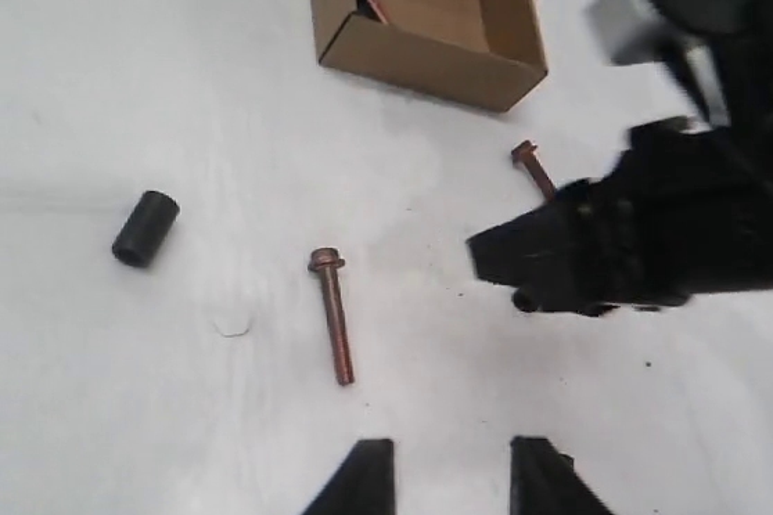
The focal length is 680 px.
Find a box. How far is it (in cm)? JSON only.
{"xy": [428, 42], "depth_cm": 43.0}
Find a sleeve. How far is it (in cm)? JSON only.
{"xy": [146, 229], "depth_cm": 32.6}
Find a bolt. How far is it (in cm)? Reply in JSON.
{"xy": [333, 316], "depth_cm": 36.5}
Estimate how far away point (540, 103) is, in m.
0.56
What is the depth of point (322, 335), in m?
0.37
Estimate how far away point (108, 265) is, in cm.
32.5
